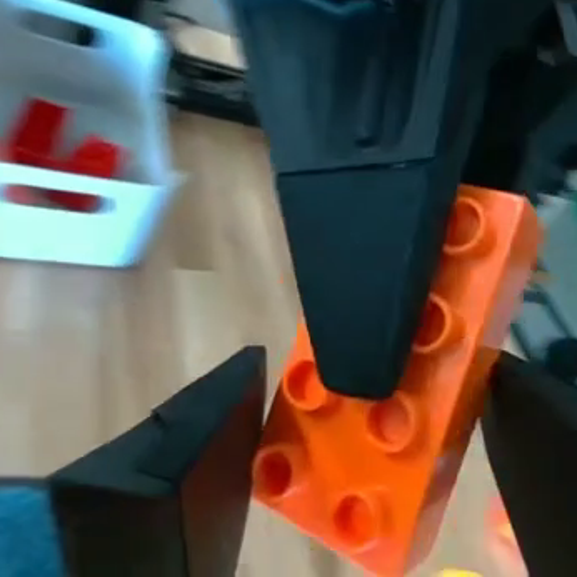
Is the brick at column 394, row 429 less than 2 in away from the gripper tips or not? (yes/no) Yes.
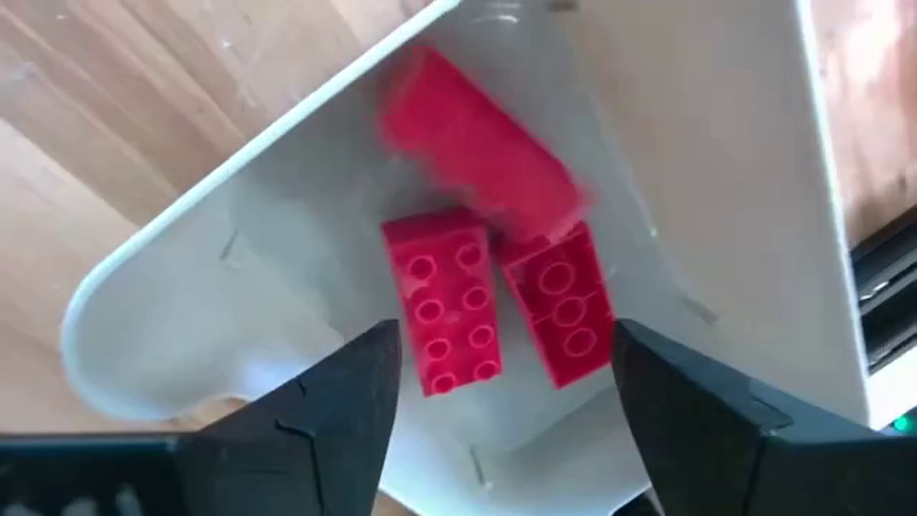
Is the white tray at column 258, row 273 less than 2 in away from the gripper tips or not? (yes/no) No.
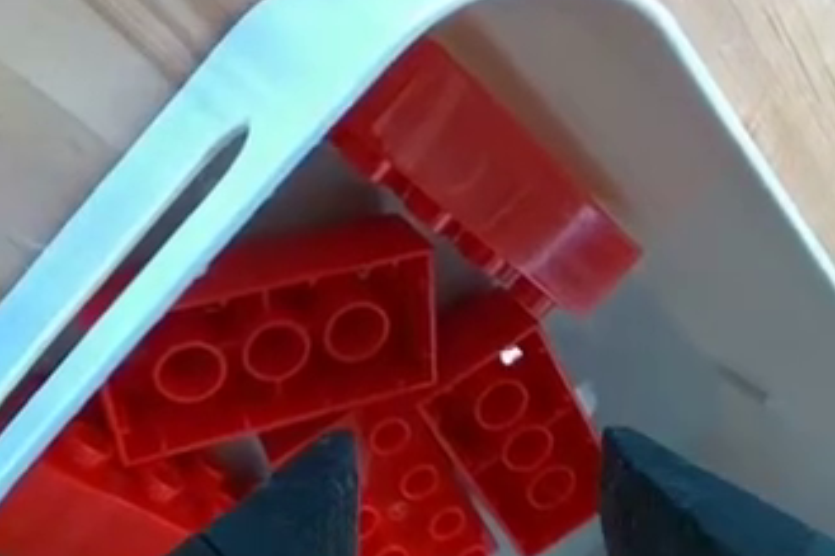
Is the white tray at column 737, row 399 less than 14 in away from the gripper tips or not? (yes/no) Yes.
